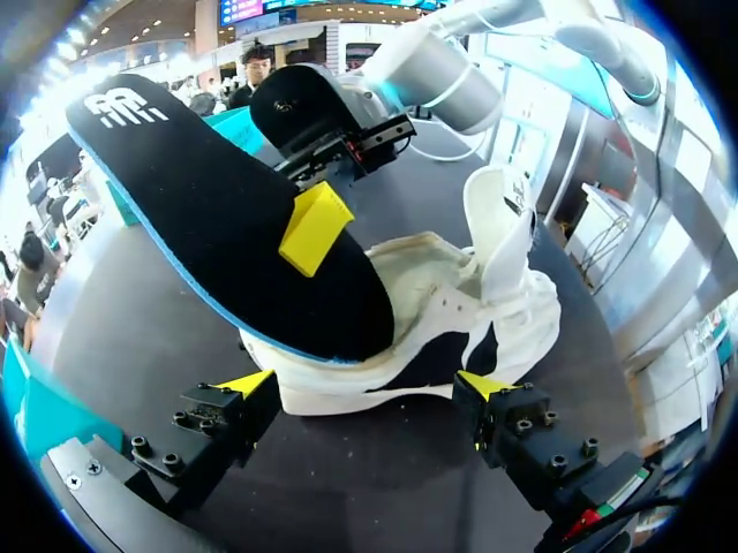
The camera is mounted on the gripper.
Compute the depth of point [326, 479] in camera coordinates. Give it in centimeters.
14.2 cm

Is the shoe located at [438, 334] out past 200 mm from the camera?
No

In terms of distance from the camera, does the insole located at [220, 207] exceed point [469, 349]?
No

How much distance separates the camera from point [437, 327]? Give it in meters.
0.131 m

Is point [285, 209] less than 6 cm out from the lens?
No

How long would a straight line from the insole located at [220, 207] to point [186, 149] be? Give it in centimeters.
3.5 cm

